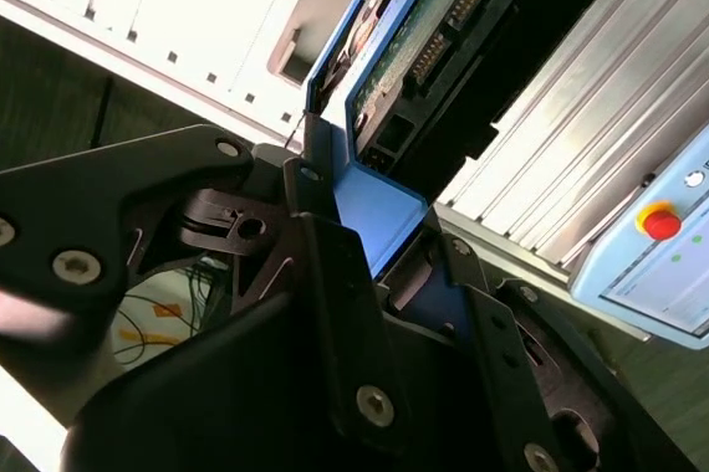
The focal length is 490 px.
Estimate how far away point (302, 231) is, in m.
0.093
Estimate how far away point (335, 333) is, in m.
0.074
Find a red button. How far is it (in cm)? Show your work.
Pixel: (662, 225)
Endpoints: (651, 236), (674, 213)
Span in pixels = √((674 - 651)² + (236 - 213)²) = 33 px
Physical span ≈ 2.9 cm
Distance = focal length · physical span / span in pixels = 490 · 2.9 / 33 = 43.1 cm
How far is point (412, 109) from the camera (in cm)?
12.4
